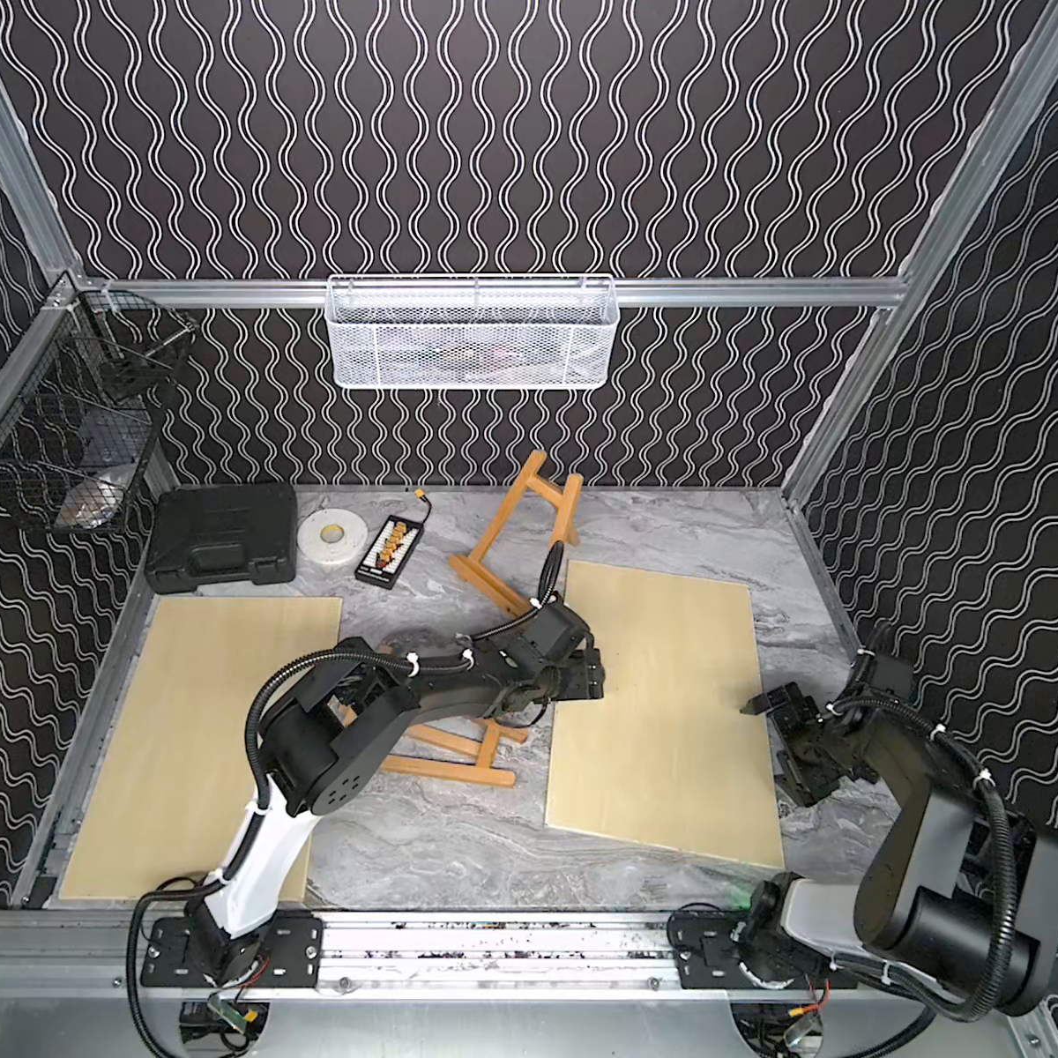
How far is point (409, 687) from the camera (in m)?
0.581
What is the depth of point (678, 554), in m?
1.146
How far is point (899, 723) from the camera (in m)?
0.605
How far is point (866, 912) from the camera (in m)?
0.473
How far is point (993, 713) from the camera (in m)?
0.797
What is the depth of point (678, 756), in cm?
90.7
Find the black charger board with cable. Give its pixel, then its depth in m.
(382, 564), 1.100 m
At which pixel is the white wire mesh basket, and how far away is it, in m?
(491, 325), 0.611 m
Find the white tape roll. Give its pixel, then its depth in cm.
(331, 539), 115.2 cm
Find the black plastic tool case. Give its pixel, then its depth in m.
(203, 537), 1.082 m
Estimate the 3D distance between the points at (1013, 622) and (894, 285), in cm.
50.5
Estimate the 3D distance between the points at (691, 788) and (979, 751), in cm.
34.8
